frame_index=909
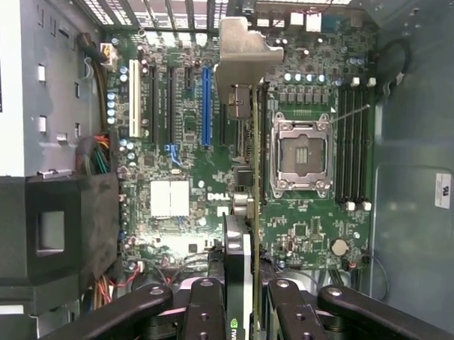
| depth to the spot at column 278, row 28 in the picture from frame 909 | 34 cm |
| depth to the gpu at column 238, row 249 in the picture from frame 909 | 13 cm |
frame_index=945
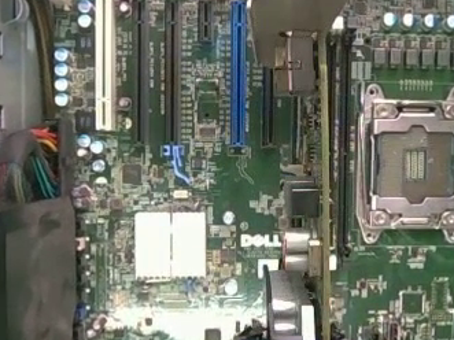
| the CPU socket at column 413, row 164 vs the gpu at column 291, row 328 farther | the CPU socket |
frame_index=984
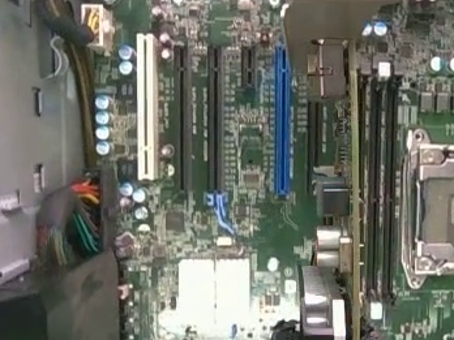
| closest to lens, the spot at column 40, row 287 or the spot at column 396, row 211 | the spot at column 40, row 287 |
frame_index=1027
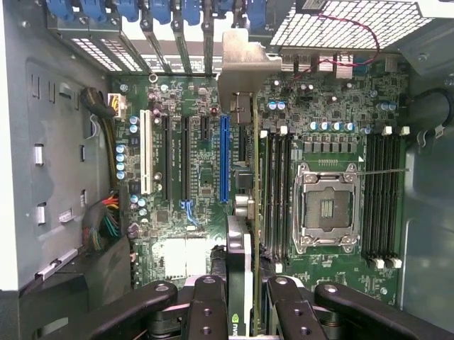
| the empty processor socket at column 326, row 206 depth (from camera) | 31 cm |
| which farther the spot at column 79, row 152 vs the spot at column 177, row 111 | the spot at column 177, row 111 |
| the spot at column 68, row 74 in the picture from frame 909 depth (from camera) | 26 cm |
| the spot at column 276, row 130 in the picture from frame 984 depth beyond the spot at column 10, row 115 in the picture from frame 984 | 7 cm |
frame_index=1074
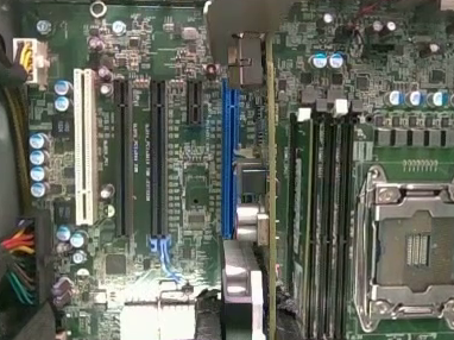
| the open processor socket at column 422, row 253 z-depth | 29 cm |
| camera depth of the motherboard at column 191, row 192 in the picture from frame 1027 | 30 cm |
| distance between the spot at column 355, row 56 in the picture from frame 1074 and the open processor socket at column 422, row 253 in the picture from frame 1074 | 13 cm |
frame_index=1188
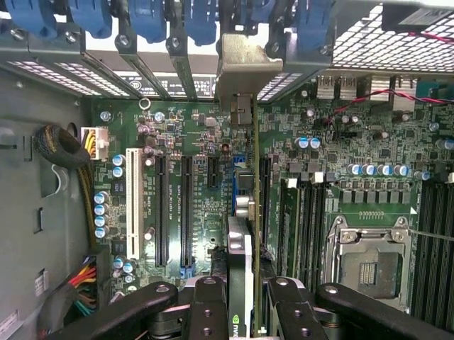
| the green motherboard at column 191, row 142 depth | 22 cm |
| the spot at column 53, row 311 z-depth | 16 cm |
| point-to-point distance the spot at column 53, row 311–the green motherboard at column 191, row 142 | 14 cm |
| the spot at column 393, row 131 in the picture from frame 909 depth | 33 cm |
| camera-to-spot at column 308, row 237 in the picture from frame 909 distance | 37 cm |
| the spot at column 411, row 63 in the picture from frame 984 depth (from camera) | 31 cm |
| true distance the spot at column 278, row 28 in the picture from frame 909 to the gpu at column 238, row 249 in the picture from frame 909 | 29 cm |
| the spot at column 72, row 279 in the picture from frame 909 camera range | 23 cm |
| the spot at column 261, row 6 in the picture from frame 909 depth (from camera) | 32 cm |
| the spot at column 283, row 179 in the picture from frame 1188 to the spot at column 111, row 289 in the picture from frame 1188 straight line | 17 cm |
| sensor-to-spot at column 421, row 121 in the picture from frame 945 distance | 34 cm |
